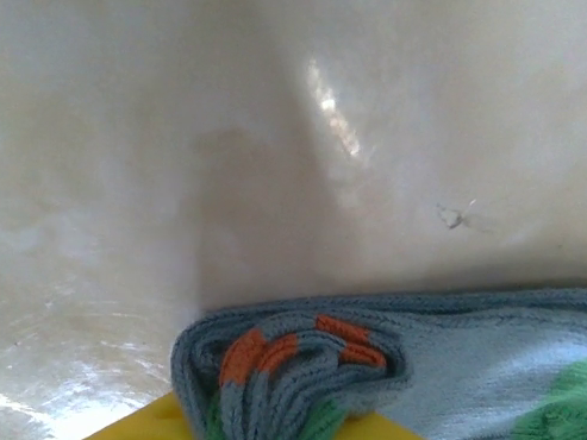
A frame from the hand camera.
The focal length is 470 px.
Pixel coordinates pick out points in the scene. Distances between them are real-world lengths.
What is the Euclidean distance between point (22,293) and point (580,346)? approx 11.0 centimeters
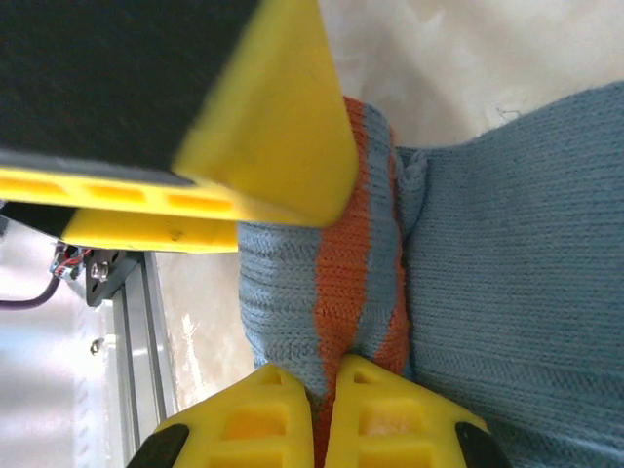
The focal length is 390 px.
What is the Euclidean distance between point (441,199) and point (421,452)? approx 6.2 centimeters
